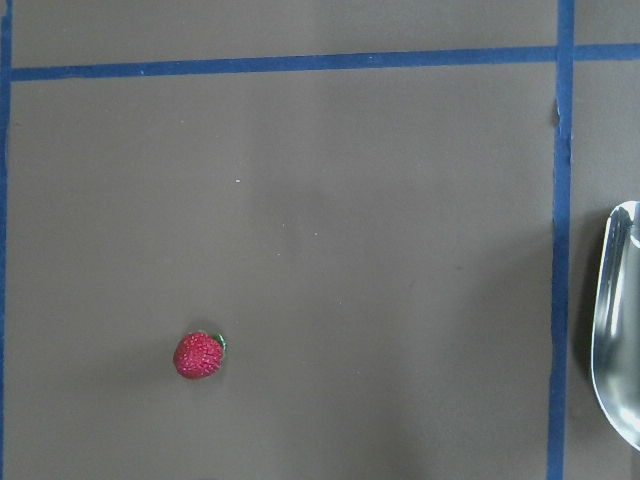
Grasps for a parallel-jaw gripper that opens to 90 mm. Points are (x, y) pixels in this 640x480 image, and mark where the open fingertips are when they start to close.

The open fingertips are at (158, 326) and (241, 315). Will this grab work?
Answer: No

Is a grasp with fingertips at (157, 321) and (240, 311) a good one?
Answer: No

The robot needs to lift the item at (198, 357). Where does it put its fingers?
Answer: [[184, 319], [223, 384]]

